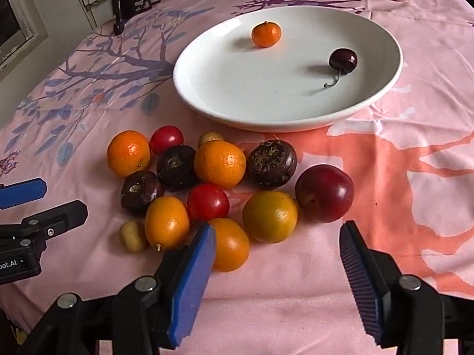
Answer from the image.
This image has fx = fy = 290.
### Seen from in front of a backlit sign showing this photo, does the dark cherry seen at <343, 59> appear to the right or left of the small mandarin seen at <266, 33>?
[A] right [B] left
[A]

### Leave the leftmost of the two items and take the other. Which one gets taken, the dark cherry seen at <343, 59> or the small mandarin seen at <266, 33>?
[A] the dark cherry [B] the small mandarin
[A]

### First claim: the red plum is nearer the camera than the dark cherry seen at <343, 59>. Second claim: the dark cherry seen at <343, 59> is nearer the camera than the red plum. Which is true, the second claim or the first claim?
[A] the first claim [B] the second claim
[A]

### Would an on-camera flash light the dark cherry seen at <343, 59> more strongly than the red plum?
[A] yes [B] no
[B]

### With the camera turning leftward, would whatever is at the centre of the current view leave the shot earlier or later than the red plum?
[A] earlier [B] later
[B]

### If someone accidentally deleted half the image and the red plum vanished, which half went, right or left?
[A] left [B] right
[B]

